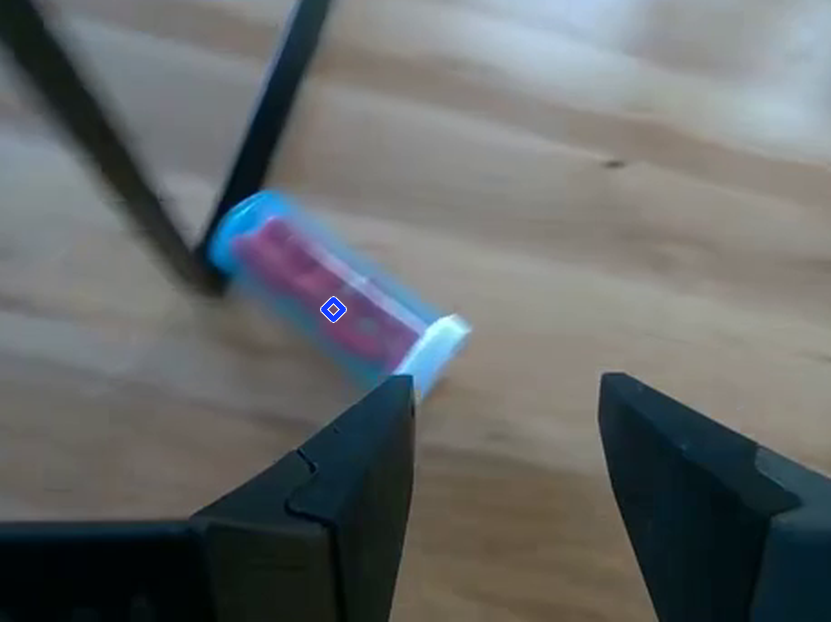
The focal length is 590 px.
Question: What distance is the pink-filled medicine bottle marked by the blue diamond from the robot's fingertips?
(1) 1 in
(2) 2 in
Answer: (2)

